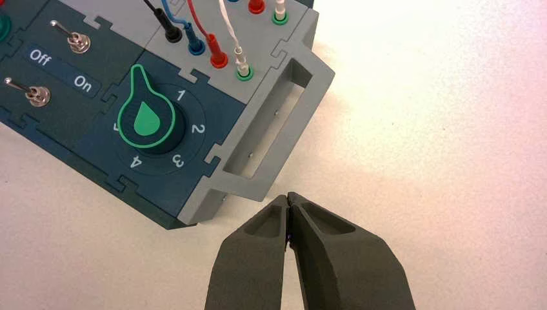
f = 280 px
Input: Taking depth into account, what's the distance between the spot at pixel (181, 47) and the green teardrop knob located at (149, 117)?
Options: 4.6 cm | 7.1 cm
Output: 7.1 cm
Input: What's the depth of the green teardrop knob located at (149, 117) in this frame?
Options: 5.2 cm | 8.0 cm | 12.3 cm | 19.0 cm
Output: 19.0 cm
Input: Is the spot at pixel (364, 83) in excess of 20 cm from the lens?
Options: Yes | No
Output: Yes
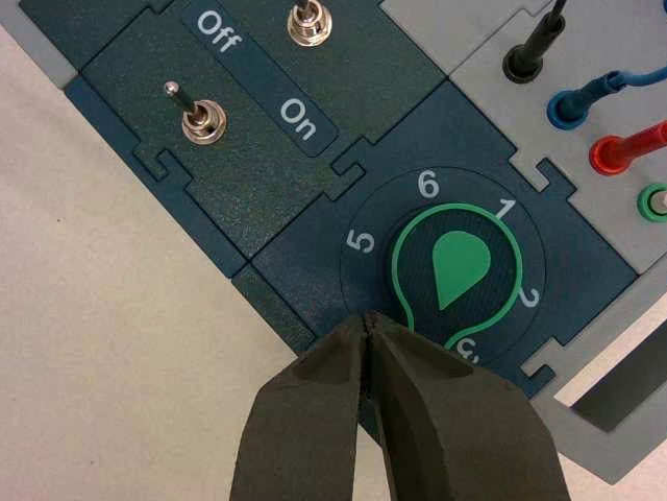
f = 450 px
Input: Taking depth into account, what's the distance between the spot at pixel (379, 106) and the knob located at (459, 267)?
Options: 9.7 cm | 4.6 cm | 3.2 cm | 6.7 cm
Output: 6.7 cm
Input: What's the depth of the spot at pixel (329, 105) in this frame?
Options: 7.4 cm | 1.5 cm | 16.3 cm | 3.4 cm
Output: 16.3 cm
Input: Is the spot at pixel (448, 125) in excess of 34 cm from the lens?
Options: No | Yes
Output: No
